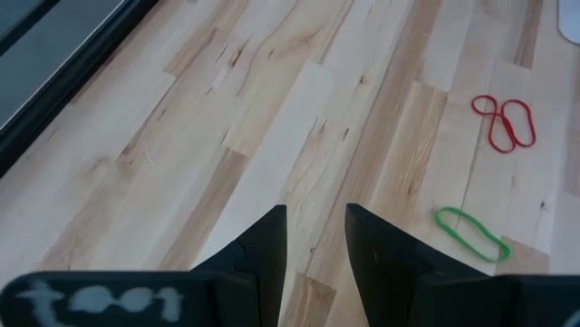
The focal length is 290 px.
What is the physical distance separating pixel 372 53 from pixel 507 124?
18.1 centimetres

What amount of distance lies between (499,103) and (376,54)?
0.522 feet

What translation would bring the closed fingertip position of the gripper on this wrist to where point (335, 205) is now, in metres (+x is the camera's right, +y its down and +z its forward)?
(0.035, 0.021, 0.190)

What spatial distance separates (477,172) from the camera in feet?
1.036

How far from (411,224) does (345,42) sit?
0.243 m

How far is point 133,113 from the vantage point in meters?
0.336

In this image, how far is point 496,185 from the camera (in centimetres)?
31.0

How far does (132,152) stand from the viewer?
1.044 ft

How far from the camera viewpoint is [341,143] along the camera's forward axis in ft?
1.070

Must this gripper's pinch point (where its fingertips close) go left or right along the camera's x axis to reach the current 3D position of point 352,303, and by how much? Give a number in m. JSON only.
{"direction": "right", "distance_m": 0.045}

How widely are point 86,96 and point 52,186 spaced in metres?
0.111

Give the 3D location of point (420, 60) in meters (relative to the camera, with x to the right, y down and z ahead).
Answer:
(0.165, -0.135, 0.373)

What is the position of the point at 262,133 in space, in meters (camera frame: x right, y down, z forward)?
(-0.033, -0.037, 0.330)

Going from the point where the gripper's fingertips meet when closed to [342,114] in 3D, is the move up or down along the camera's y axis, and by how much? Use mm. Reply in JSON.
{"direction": "up", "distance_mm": 79}

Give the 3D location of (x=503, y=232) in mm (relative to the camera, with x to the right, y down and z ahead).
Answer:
(212, 67, 291)

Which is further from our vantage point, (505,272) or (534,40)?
(534,40)

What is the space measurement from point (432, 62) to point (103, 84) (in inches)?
16.08

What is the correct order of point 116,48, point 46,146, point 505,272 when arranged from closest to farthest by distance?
point 505,272, point 46,146, point 116,48

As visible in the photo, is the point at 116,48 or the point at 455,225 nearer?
the point at 455,225

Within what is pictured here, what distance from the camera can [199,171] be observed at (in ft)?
1.021

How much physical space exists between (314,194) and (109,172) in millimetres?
219

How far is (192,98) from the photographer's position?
1.133 ft

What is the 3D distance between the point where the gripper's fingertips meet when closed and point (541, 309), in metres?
0.076

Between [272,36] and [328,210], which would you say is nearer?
[328,210]

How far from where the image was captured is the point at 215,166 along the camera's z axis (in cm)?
31.3

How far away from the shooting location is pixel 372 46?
38.0 centimetres

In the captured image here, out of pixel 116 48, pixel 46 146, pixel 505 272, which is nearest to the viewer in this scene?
pixel 505 272
